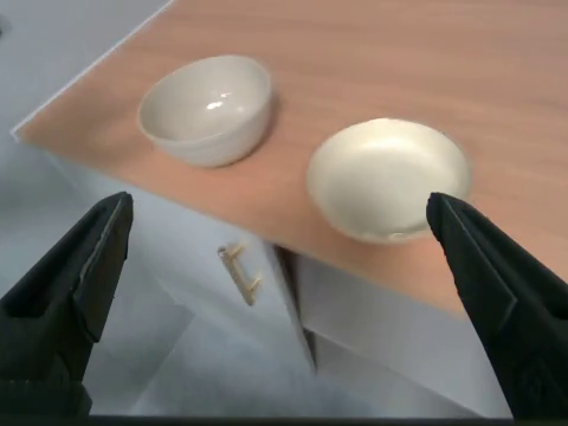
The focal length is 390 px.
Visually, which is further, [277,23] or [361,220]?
[277,23]

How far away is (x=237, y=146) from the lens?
417 millimetres

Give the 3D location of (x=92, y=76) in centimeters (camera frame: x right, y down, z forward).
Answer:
(-34.7, -24.9, 67.4)

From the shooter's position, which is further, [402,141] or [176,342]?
[176,342]

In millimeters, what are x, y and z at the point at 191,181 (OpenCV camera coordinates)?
(-108, -37, 442)

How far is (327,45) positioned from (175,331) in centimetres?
84.1

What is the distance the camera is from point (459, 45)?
0.56 m

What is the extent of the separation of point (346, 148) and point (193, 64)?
226mm

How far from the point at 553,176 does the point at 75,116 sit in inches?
24.92

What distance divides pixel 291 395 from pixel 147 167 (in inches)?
29.81

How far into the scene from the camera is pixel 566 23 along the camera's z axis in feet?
1.82

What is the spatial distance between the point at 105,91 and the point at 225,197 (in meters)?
0.37

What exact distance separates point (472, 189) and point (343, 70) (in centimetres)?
27.6

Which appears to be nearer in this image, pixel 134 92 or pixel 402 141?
pixel 402 141

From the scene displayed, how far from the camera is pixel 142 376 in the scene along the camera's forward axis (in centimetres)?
103.3

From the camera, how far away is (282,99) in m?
0.53

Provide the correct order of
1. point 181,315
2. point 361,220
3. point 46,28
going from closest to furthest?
point 361,220 → point 46,28 → point 181,315

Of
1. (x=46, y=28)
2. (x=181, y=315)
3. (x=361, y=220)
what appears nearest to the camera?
(x=361, y=220)

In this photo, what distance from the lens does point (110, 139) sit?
533 mm

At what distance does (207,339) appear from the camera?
1119 millimetres

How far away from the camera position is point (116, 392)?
3.171ft

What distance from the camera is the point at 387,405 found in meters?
0.86

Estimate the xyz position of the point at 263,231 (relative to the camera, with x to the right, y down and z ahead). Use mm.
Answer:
(-21, 18, 377)
